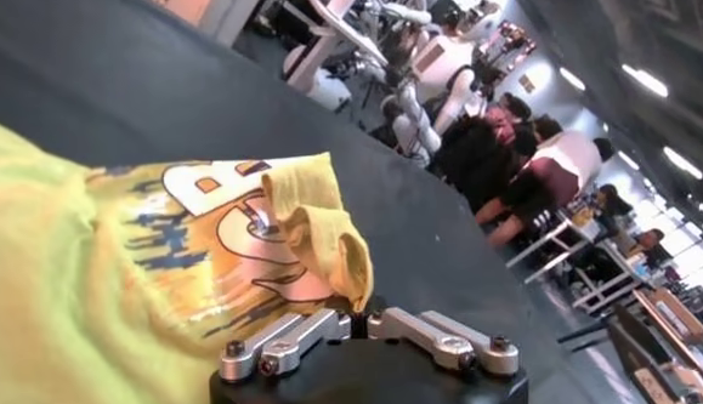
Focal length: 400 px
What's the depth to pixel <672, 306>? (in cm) It's 248.4cm away.
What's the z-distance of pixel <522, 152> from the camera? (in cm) Close to 311.7cm.
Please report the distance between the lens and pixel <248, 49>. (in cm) 311.0cm, roughly.
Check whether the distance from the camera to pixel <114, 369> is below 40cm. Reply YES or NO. YES
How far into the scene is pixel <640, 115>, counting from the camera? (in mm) It's roughly 6030mm from the lens.
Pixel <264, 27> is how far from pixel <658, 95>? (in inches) I'd say 223.4in.
